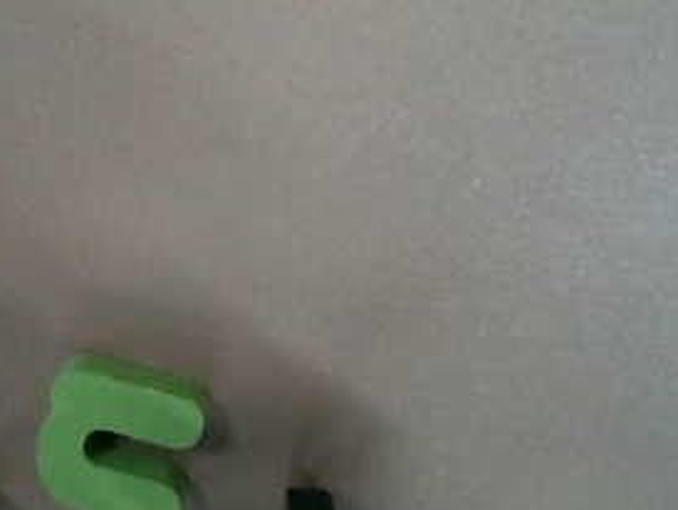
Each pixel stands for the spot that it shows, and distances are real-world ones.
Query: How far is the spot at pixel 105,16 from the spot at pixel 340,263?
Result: About 5.1 cm.
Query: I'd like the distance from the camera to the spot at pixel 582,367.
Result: About 15.4 cm.
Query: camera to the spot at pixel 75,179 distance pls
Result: About 14.1 cm.
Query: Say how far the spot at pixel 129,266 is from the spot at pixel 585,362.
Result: About 7.1 cm.
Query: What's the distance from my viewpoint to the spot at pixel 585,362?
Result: About 15.4 cm.
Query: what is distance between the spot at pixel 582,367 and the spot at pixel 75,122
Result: About 8.5 cm.
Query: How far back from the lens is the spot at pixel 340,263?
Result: About 14.7 cm.
